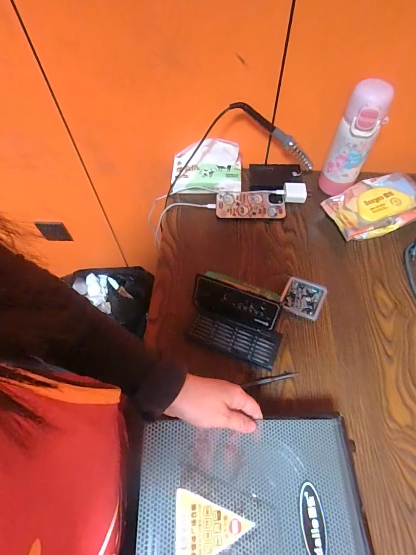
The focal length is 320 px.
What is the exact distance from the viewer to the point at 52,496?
0.677 feet

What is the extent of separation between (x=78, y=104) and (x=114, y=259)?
0.50 metres

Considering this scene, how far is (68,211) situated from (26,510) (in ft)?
3.15

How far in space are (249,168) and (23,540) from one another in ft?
2.15

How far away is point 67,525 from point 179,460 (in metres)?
0.12

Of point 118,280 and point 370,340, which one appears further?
point 118,280

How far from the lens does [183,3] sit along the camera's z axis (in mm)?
345

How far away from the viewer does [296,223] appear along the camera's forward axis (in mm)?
621

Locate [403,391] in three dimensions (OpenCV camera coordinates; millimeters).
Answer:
(292, 170, 476)

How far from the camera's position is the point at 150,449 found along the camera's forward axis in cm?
31.3

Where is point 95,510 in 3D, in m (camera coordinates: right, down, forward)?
(-0.084, 0.175, 0.239)

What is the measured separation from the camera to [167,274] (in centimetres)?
59.2

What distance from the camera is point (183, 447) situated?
0.33 meters

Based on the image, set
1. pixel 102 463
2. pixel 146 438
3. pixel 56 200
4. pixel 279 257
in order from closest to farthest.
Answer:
pixel 102 463 → pixel 146 438 → pixel 279 257 → pixel 56 200

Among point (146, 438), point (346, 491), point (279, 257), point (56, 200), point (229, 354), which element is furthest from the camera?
point (56, 200)

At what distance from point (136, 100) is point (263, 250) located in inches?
16.50

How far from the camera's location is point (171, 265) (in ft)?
1.98

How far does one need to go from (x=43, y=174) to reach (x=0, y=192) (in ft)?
0.49

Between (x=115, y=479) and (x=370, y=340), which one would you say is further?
(x=370, y=340)

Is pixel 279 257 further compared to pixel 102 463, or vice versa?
pixel 279 257

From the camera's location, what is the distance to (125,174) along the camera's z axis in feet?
3.02

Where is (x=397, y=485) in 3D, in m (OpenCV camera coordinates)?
(0.252, 0.276, 0.423)

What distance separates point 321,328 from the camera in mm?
521
